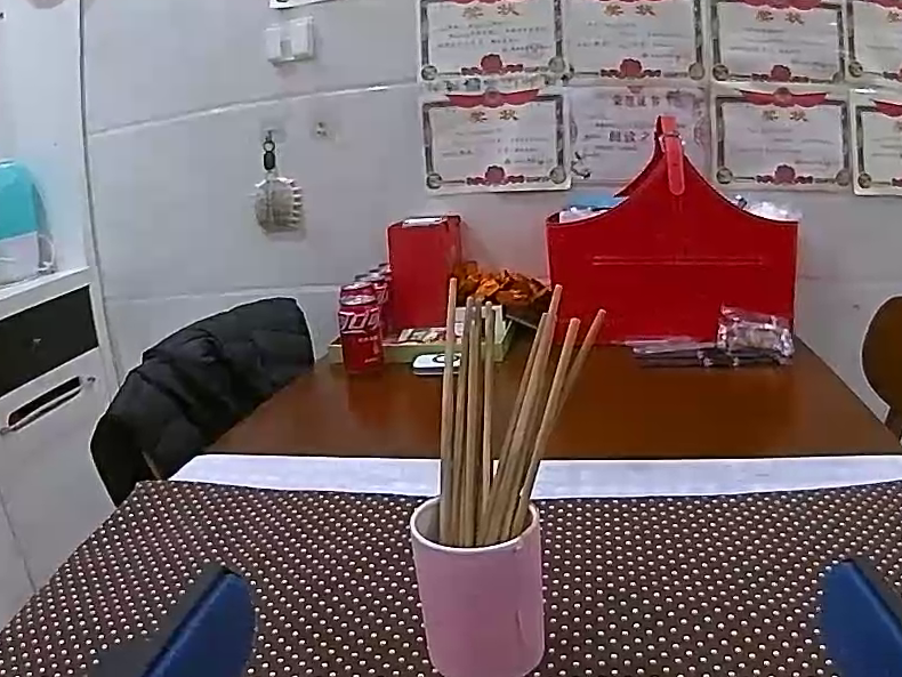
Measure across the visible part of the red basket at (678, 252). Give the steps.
Real size ≈ 40.8 cm
Edge pixels: (547, 230), (798, 227)
Apparent size = sqrt((798 - 547)^2 + (230 - 227)^2) = 251 px
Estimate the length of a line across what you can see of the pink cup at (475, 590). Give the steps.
Real size ≈ 7.7 cm
Edge pixels: (419, 594), (542, 587)
Apparent size = sqrt((542 - 419)^2 + (594 - 587)^2) = 123 px
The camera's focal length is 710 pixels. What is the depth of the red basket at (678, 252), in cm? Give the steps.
Distance = focal length * real size / apparent size = 710 * 40.8 / 251 = 115.4 cm
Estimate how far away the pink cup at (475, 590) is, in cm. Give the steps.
Distance = focal length * real size / apparent size = 710 * 7.7 / 123 = 44.4 cm
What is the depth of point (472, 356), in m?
0.48
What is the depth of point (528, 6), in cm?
118.3
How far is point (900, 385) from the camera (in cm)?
104.4
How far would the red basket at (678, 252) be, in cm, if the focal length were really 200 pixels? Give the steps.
Distance = focal length * real size / apparent size = 200 * 40.8 / 251 = 32.5 cm
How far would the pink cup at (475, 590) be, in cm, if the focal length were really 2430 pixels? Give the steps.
Distance = focal length * real size / apparent size = 2430 * 7.7 / 123 = 152.1 cm
